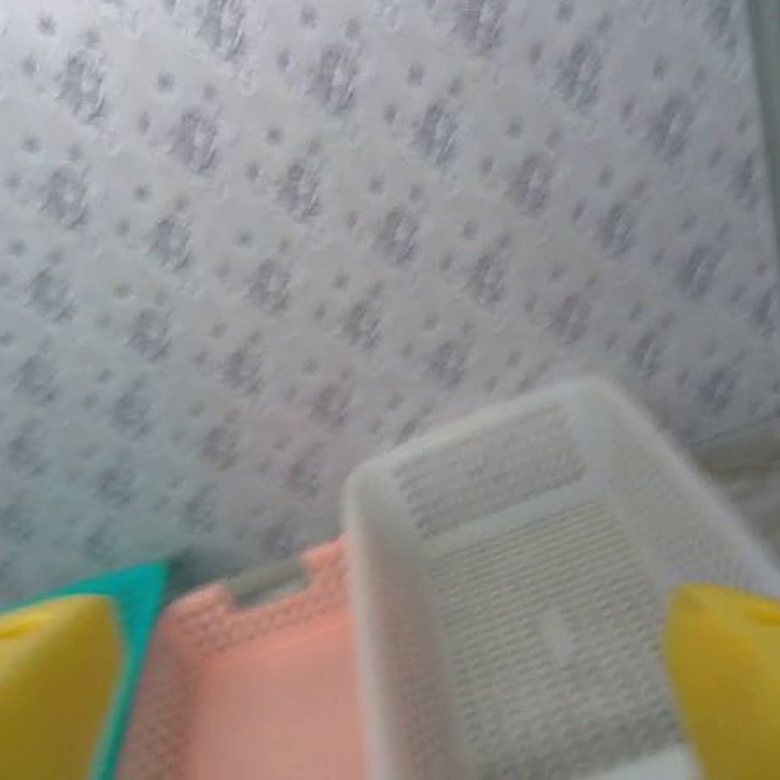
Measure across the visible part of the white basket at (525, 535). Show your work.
True span ≈ 27.6 cm
Opposite edges: (351, 601), (775, 565)
Span in the image = √((775 - 351)² + (601 - 565)²) = 426 px
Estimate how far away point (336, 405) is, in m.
0.635
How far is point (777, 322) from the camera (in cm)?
62.3
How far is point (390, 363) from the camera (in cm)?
61.8
